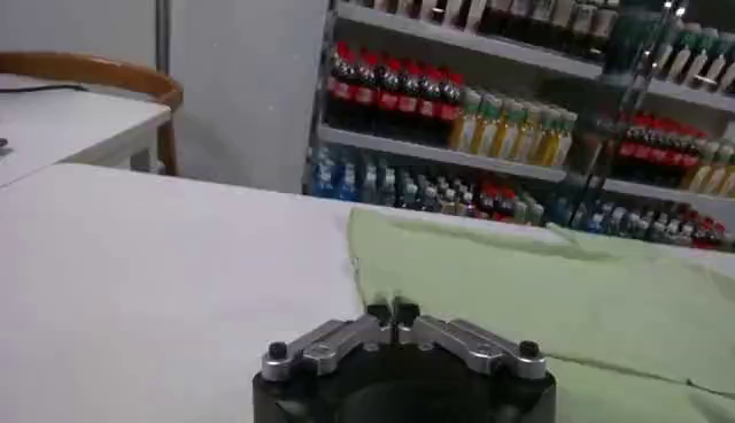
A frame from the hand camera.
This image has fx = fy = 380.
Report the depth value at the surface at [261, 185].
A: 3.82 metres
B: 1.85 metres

B

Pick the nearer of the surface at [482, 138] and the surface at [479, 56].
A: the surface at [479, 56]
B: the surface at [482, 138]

B

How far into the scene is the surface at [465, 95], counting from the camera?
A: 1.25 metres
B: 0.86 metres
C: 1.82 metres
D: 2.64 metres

A

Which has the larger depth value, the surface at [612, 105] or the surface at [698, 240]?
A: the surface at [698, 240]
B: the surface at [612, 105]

A

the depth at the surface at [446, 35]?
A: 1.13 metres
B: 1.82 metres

A

